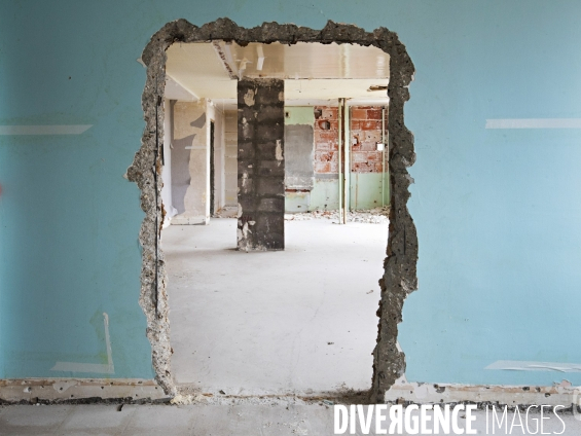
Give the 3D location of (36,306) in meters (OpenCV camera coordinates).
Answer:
(-1.35, 0.47, 2.58)

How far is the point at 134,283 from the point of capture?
257cm

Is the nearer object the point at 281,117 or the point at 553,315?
the point at 553,315

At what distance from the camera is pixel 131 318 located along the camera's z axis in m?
2.57

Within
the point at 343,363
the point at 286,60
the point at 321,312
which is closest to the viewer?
the point at 343,363

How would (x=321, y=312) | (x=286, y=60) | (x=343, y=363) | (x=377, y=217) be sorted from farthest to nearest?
(x=377, y=217) → (x=286, y=60) → (x=321, y=312) → (x=343, y=363)

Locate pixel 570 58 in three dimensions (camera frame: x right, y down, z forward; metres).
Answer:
(1.44, -0.82, 2.49)

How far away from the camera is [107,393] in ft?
8.46

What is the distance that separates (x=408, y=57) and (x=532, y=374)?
5.85ft

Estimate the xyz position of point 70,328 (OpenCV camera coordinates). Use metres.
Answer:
(-1.16, 0.58, 2.57)

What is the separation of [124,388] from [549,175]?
2498 millimetres

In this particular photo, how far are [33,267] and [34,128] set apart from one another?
2.40 feet

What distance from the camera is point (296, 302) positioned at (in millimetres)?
4664

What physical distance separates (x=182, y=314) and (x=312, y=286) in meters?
1.60

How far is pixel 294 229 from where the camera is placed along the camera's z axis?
32.2 ft

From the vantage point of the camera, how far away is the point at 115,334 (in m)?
2.57

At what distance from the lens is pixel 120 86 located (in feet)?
8.22

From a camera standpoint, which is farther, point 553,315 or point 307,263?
point 307,263

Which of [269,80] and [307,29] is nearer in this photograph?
[307,29]

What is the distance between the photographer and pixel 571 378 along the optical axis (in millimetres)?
2555

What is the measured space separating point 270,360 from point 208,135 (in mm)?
7927

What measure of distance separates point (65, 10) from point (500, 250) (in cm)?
256

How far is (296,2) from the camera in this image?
247 cm
